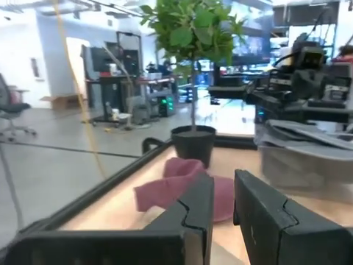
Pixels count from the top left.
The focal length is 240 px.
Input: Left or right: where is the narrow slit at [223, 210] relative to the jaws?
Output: right
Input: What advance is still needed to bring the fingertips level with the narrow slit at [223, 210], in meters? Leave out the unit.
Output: 0.247
